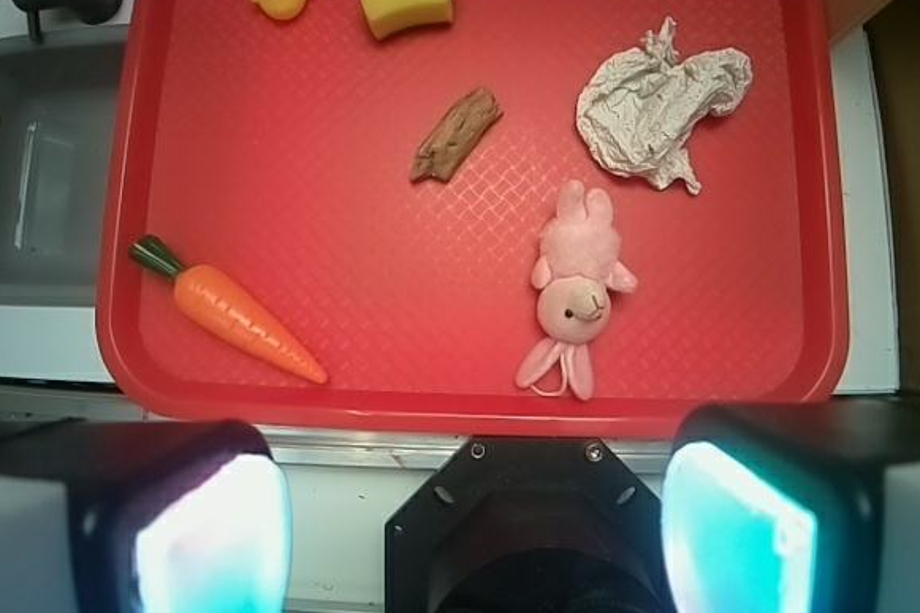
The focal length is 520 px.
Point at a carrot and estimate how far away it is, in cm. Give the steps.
Location: (236, 316)
Edge pixels: (138, 241), (315, 382)
Apparent size = √((315 - 138)² + (382 - 241)²) = 226 px
Actual size ≈ 12.3 cm
Distance = focal length · actual size / apparent size = 520 · 12.3 / 226 = 28.3 cm
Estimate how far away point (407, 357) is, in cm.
28.6
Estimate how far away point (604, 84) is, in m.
0.290
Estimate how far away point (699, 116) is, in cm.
28.3
